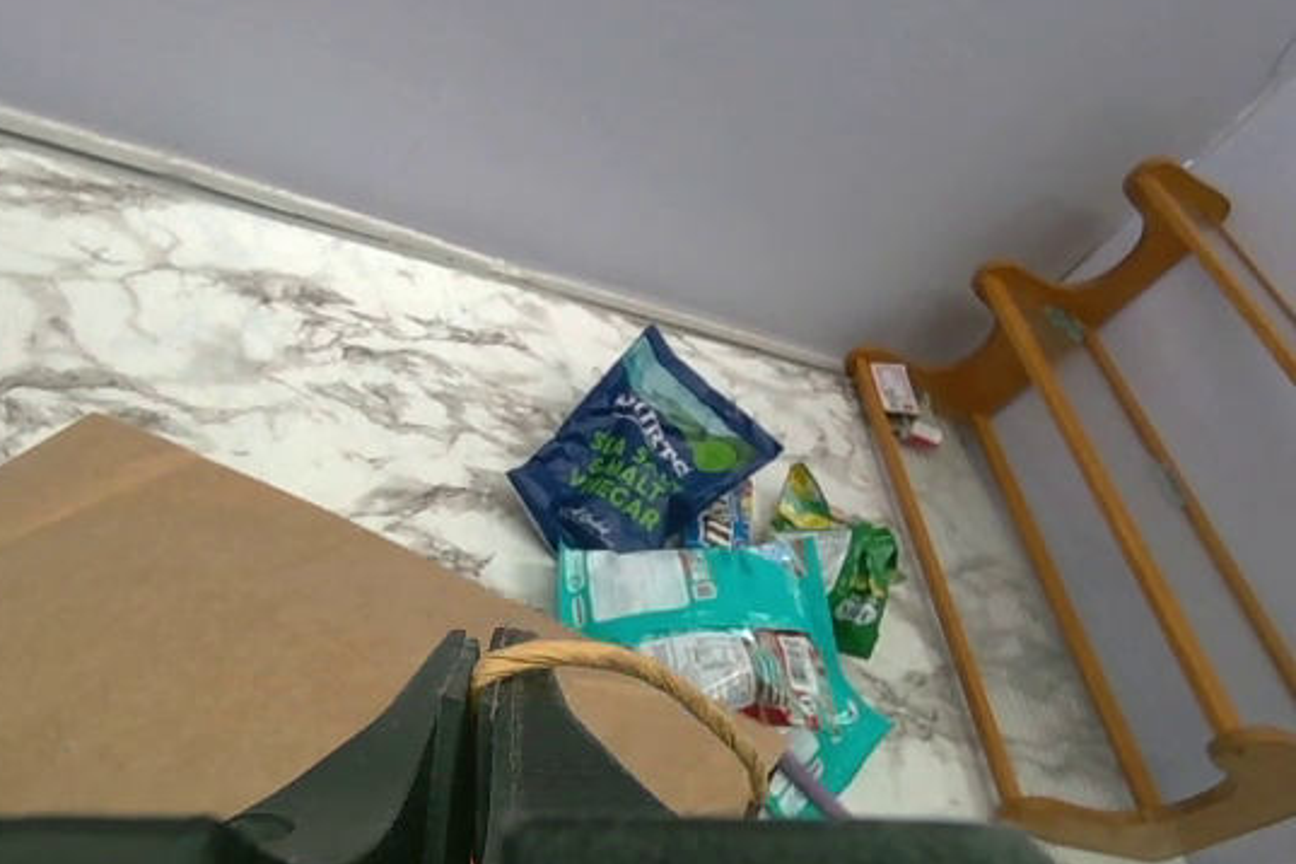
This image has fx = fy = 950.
Question: Calling sorted(objects, key=lambda o: o.y) on pixel coordinates with y pointing down, which is first, the dark blue snack packet at (655,442) or the teal packet at (734,619)? Return JSON.
Answer: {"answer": "the dark blue snack packet"}

Question: A scanner reads this picture one horizontal line at a time, beginning with the bottom line. Which of the dark blue snack packet at (655,442) or the teal packet at (734,619) does it reach first? Return JSON.
Answer: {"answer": "the teal packet"}

